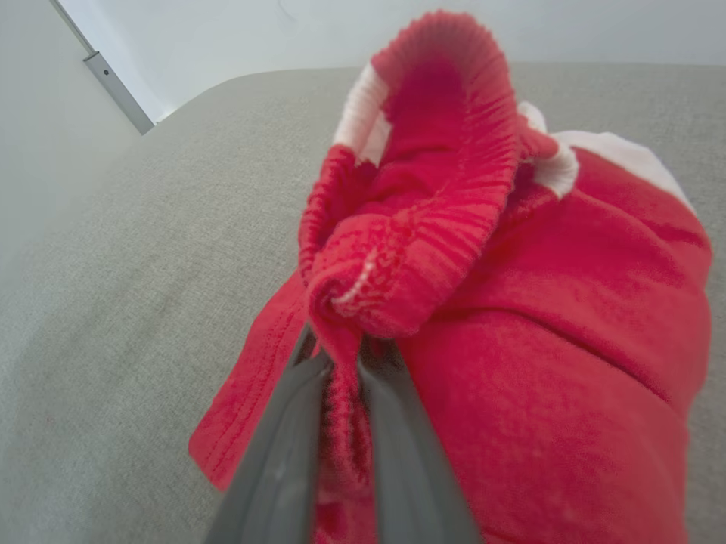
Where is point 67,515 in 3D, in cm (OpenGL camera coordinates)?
(-11.5, -9.5, -13.7)

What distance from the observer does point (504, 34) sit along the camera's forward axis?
0.40 m

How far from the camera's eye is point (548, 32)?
1.231ft

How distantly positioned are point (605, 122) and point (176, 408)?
25.4 cm

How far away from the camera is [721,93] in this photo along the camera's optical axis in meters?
0.20

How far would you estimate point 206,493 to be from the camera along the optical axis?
129mm

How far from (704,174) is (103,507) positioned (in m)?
0.28

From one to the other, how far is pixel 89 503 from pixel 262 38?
0.61m

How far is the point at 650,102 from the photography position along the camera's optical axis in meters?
0.20

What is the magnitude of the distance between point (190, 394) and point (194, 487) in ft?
0.12

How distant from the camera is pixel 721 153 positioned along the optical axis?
0.17 meters

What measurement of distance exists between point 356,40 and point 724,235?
47.9 centimetres

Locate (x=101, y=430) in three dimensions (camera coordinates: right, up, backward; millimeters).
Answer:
(-112, -68, -154)

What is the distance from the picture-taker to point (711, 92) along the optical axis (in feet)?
0.66

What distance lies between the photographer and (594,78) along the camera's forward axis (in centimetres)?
23.4

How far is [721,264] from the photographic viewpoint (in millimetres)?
134

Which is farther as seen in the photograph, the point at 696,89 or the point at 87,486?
the point at 696,89

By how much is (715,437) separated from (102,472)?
0.21 m

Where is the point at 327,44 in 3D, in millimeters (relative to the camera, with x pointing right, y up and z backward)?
(-50, 317, -512)
